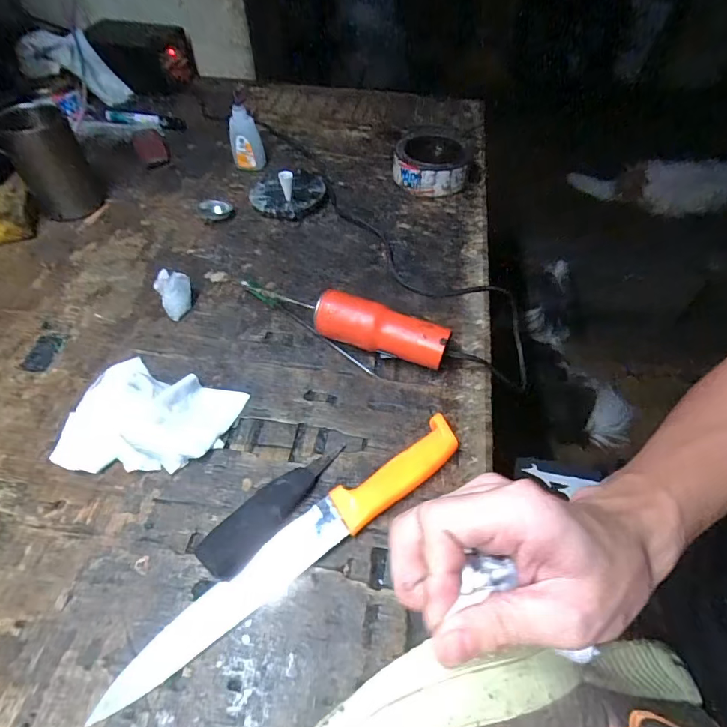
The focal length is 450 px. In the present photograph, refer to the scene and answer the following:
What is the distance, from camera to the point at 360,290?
49.2cm

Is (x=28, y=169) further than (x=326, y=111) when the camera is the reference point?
No

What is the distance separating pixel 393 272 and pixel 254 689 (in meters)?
0.399

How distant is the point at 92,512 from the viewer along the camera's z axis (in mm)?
342

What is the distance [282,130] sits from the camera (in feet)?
2.395

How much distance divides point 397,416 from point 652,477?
198 millimetres

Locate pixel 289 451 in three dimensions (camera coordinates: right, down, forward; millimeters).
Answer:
(-62, 74, 379)

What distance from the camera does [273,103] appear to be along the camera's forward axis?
0.827 meters

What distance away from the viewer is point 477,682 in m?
0.180

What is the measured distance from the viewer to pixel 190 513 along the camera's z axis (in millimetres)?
342

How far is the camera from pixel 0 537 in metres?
0.329

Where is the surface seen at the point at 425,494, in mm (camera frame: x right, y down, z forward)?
(48, 102, 354)

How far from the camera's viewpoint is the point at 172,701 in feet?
0.889

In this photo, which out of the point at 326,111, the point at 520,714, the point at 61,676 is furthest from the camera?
the point at 326,111

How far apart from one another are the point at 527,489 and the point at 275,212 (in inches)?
19.04

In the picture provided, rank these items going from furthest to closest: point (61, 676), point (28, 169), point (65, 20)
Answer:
point (65, 20) → point (28, 169) → point (61, 676)

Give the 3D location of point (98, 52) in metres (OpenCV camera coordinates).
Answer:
(-0.458, -0.537, 0.780)

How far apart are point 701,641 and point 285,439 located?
0.320m

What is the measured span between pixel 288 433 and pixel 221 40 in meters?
0.814

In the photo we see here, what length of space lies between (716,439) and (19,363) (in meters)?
0.562

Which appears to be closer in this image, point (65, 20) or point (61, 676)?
point (61, 676)

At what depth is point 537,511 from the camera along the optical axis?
184 mm

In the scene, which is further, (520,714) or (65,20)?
(65,20)
